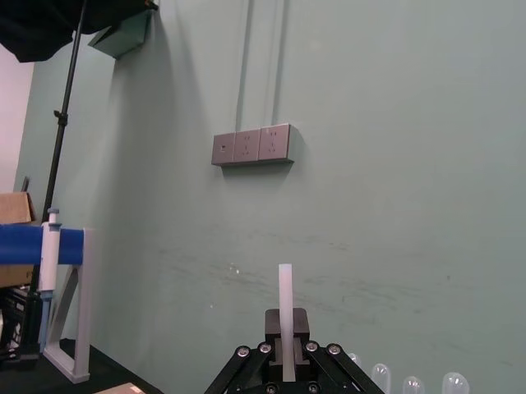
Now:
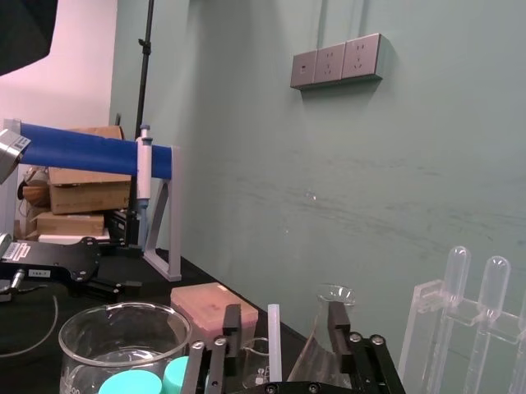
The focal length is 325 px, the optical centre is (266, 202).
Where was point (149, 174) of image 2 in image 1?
[56, 262]
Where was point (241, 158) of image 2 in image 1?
[163, 231]
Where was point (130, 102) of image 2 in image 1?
[42, 166]
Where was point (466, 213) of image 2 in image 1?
[372, 285]
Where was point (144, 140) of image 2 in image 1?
[51, 226]
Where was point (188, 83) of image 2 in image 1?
[109, 152]
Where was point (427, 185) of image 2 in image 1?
[338, 259]
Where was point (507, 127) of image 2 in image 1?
[396, 209]
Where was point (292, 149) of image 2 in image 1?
[214, 223]
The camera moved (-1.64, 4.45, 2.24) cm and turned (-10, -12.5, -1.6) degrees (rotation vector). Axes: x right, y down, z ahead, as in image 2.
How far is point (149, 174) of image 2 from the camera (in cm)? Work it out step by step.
Match in image 1: (56, 262)
Lens distortion: small
Corrected for the turn = (56, 262) rotated by (10, 12.5, 1.6) degrees = (147, 197)
Parallax in y = 197 - 174 = 23 px
Pixels from centre = 197 - 202 = -5 px
Depth = (focal length · move down - pixels from centre · move ahead) / parallax = (325 · 4.45 - (-5) · 2.24) / 23 = (1446.25 - (-11.2)) / 23 = 1457.45 / 23 = 63.4 cm
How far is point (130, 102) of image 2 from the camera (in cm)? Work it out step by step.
Match in image 1: (42, 166)
Lens distortion: small
Corrected for the turn = (42, 166) rotated by (10, 12.5, 1.6) degrees = (130, 109)
Parallax in y = 109 - 102 = 7 px, too small to triangulate
Depth ≈ 204.0 cm
